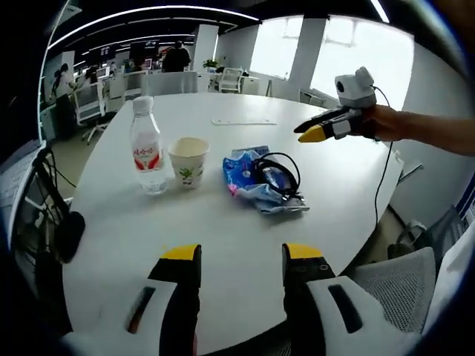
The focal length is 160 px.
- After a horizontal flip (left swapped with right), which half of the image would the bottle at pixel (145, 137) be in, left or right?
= right
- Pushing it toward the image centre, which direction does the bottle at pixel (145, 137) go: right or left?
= right
